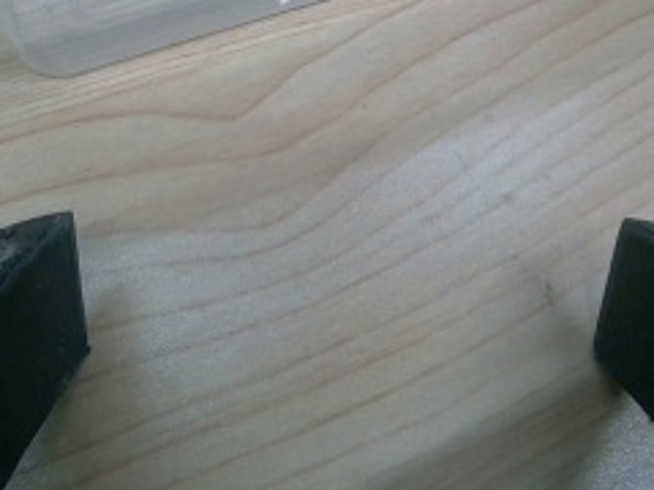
Which of the surface at x=28, y=93 and the surface at x=175, y=485 is at the greater distance from the camera?
The surface at x=28, y=93 is deeper.
From the surface at x=145, y=99, how far is the surface at x=175, y=485?
They're about 73 mm apart.
Depth ordering question: the surface at x=53, y=227 in front of the surface at x=145, y=99 relative to the camera?
yes
The surface at x=486, y=129 closer than the surface at x=480, y=409?
no
